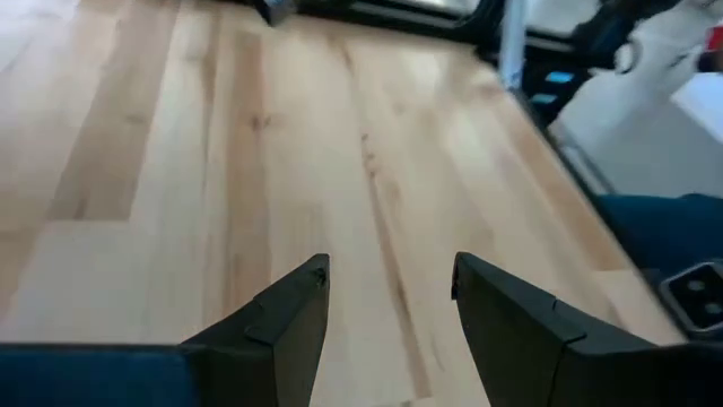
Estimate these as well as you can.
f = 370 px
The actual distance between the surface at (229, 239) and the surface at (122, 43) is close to 24.3 cm.
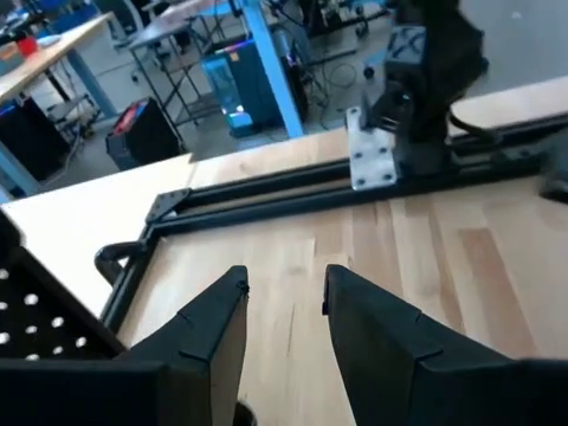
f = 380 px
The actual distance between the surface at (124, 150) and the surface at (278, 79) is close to 99.4 cm.
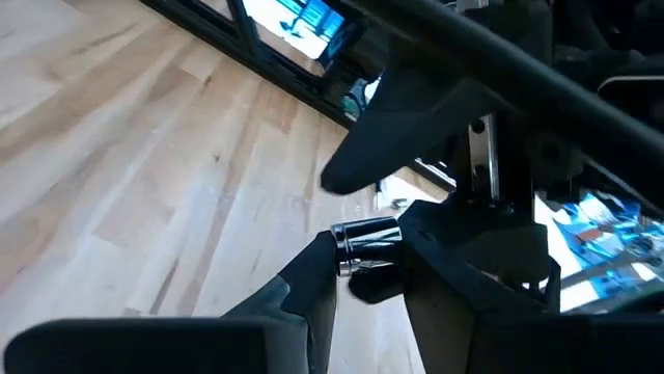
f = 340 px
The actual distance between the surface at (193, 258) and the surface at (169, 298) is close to 3.8 cm.
